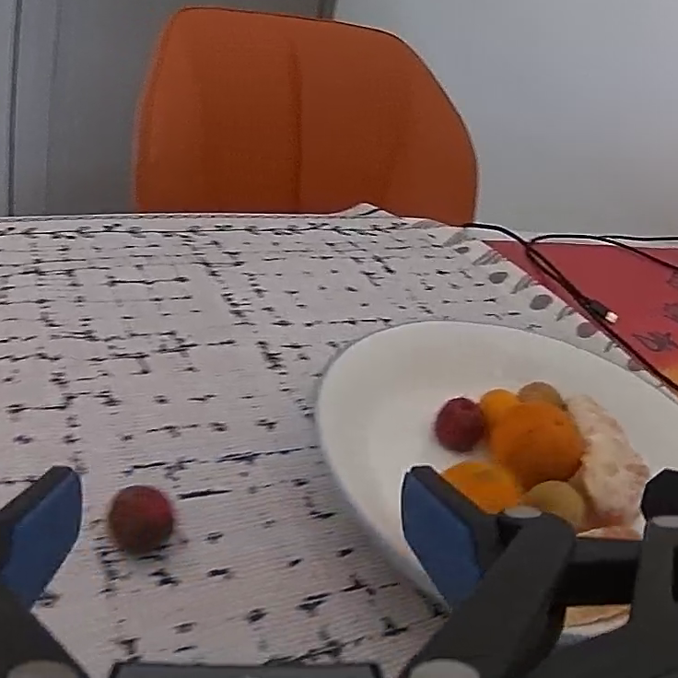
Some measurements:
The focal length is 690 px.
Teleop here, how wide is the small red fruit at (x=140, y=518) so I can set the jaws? The span of the small red fruit at (x=140, y=518) from edge to edge is 2.5 centimeters.
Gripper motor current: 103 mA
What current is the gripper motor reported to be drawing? The gripper motor is reported to be drawing 103 mA.
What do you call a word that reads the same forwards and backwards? It is called a palindrome.
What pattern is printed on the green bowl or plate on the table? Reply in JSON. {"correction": "The dish is not green; it is white.", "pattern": "no obvious pattern is visible on it"}
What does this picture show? A gripper's fingers reach over a table with a patterned cloth, near a small reddish round object and a pale dish of fruit-like items, with an orange chair behind.
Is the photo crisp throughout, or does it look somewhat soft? It looks somewhat soft, with little fine detail on the objects.
